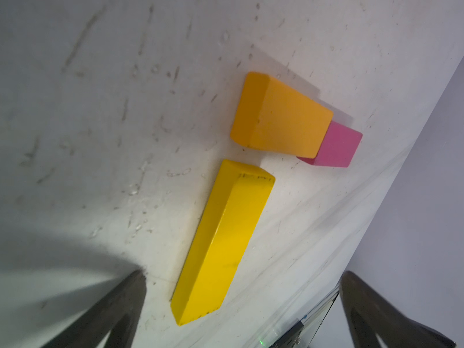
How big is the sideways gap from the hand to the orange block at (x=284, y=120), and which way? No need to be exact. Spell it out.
Right by two centimetres.

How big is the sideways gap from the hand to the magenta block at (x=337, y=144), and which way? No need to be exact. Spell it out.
Right by seven centimetres.

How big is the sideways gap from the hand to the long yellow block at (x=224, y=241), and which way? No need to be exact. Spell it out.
Left by one centimetre.

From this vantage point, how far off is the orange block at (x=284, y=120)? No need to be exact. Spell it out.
Nine centimetres.

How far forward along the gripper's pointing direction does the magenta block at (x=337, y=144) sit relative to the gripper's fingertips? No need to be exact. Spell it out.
Seven centimetres.

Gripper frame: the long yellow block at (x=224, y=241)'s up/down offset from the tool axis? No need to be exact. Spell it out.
Up by one centimetre.

